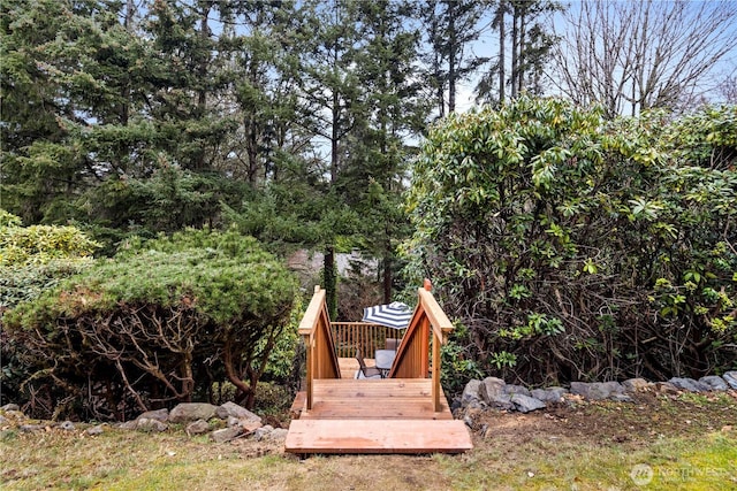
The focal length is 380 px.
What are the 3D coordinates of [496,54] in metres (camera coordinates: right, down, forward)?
(4.32, -6.44, 12.81)

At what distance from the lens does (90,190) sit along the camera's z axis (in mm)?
9914

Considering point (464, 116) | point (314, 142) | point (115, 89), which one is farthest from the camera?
point (314, 142)

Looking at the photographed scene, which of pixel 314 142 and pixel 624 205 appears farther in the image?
pixel 314 142

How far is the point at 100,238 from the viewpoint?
30.9 ft

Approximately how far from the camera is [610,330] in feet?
13.5

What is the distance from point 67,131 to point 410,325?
34.5 feet

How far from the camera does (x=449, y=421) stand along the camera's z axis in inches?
112

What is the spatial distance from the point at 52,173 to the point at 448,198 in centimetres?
1073

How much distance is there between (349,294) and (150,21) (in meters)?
9.51

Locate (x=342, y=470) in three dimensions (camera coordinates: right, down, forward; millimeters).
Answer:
(-157, 1367, 2305)

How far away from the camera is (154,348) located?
11.6ft

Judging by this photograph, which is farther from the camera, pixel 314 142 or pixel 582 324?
pixel 314 142

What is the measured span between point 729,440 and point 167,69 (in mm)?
12489

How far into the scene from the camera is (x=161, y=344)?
3326mm

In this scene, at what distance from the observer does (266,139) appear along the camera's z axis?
1247 cm

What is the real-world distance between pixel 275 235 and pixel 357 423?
7.08 meters

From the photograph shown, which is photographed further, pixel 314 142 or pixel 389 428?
pixel 314 142

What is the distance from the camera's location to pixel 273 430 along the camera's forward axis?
3.05 metres

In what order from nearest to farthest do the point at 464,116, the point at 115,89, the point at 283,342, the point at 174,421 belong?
1. the point at 174,421
2. the point at 464,116
3. the point at 283,342
4. the point at 115,89

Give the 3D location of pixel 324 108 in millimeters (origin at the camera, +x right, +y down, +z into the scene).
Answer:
(-1291, -3991, 11078)

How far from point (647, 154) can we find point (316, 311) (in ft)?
11.4

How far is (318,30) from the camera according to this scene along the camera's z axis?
1110 centimetres
